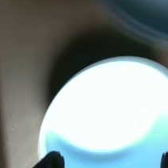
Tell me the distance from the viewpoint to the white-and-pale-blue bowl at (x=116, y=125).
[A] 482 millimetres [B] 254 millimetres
B

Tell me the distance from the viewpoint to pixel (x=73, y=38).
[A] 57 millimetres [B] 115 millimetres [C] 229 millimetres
C

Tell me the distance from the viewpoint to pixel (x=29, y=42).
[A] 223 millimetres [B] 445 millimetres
A

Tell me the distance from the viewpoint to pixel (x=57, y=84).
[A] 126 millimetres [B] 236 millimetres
B

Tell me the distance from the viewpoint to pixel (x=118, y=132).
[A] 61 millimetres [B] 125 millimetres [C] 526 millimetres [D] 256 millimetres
D

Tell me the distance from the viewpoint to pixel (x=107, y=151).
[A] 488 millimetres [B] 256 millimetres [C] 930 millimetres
B

